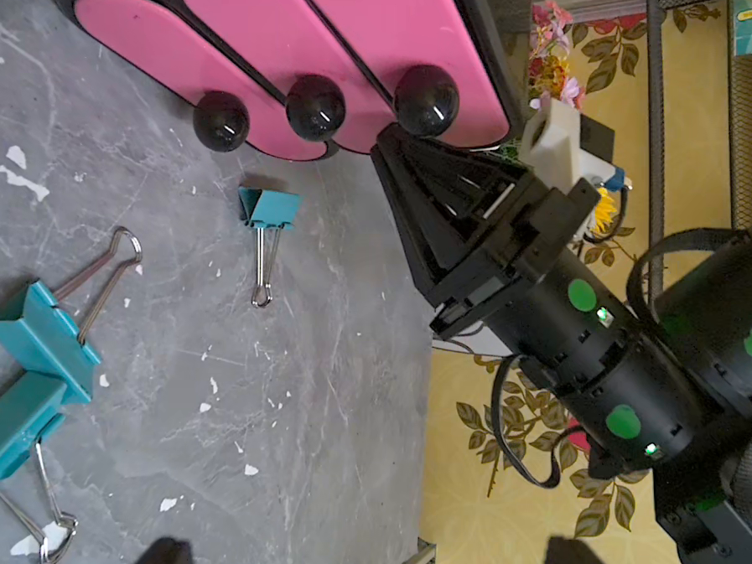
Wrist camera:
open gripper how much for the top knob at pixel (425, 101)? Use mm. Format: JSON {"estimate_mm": 30}
